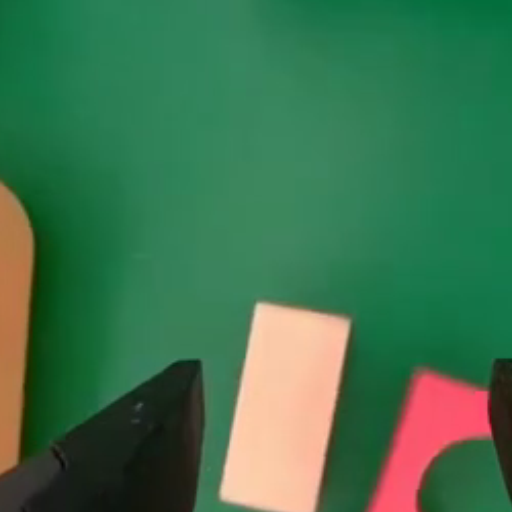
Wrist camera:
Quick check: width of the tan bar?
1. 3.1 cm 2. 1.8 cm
1
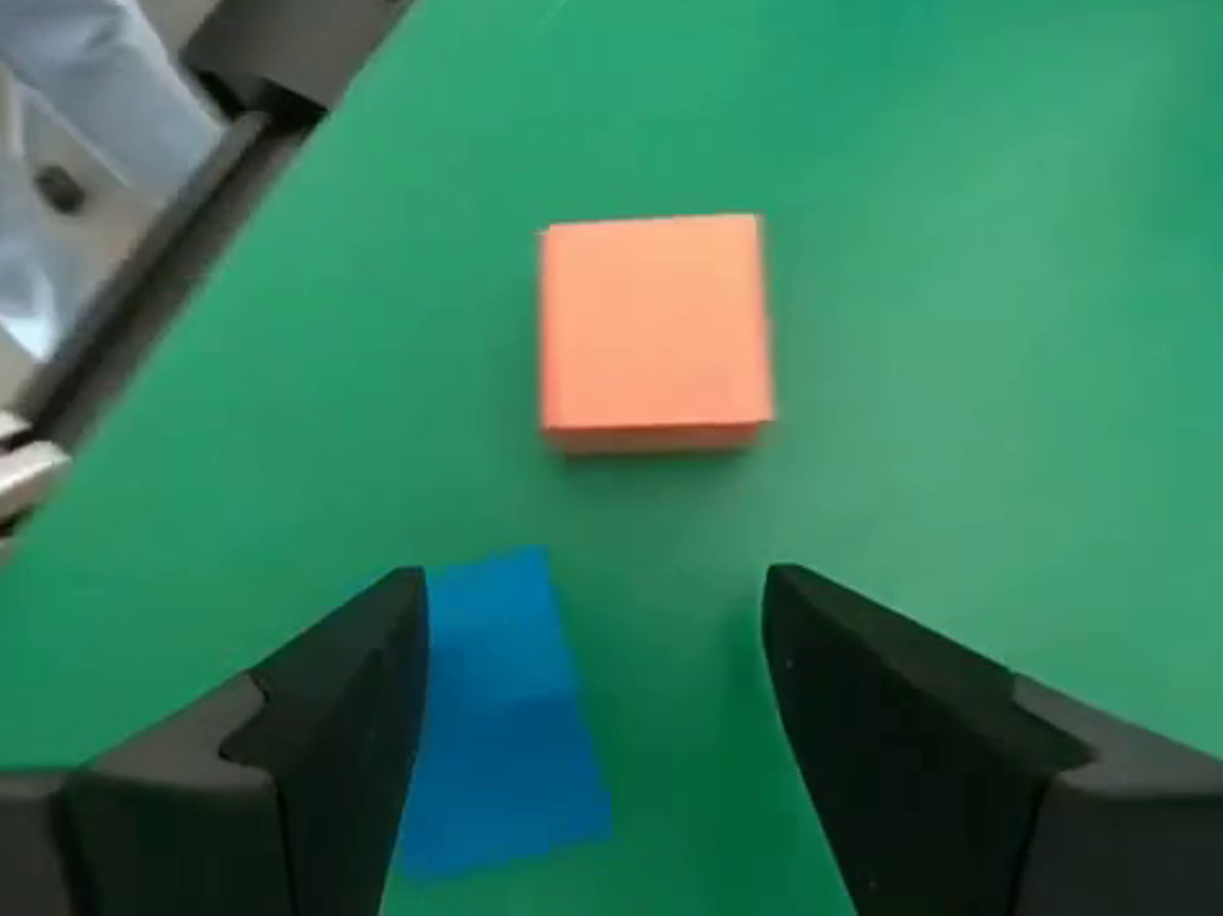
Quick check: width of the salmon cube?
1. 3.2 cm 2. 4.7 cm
1
